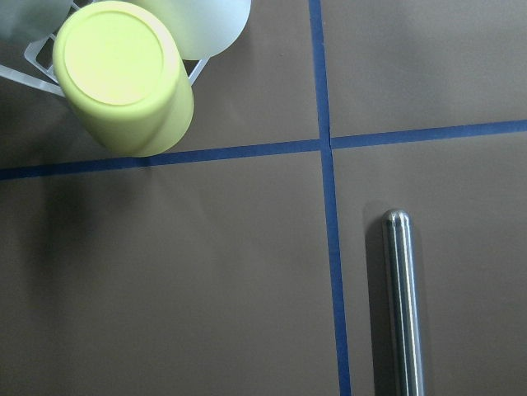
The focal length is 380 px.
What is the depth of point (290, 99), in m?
0.327
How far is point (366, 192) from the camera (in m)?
0.329
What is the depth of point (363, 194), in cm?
32.9
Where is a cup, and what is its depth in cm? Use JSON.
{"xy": [118, 63], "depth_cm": 17.8}
